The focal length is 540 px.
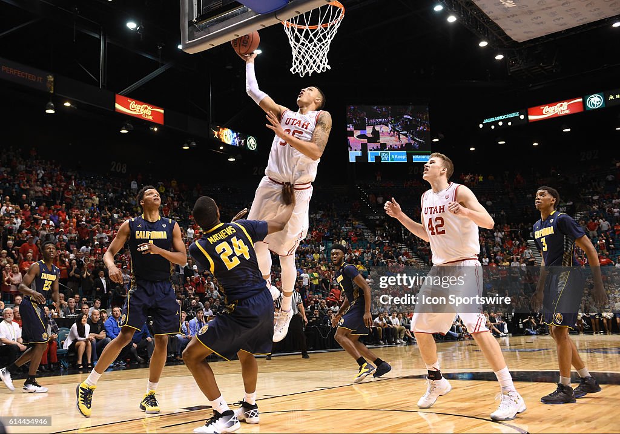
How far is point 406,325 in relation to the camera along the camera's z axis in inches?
696

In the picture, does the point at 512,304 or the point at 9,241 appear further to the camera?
the point at 512,304

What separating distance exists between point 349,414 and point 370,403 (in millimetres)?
741

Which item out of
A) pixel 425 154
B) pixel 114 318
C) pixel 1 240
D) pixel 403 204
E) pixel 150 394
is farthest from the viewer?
pixel 403 204

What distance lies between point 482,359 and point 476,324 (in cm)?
607

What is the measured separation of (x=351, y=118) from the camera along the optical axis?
23.5 meters

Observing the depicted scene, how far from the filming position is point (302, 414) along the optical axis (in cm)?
493

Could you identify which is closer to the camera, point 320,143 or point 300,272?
point 320,143

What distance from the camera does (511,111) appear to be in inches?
997

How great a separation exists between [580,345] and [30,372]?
38.8 feet

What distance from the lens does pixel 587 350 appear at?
37.7 ft

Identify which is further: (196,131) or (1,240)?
(196,131)

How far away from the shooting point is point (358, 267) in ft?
58.8

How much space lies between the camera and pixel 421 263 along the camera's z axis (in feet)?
77.7

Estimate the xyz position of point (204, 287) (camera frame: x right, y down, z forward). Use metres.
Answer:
(-2.95, 1.96, 15.16)

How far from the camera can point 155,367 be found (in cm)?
549

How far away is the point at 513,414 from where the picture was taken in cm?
449

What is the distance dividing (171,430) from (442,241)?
293cm

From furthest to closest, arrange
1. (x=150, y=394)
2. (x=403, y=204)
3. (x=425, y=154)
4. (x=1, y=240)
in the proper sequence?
(x=403, y=204) > (x=425, y=154) > (x=1, y=240) > (x=150, y=394)

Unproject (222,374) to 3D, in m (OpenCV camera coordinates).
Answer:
(-1.50, 2.69, 9.30)

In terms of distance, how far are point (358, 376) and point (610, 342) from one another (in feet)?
31.6

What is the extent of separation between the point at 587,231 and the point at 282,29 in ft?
50.1

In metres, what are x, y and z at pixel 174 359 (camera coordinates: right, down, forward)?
(-3.11, 3.27, 12.52)
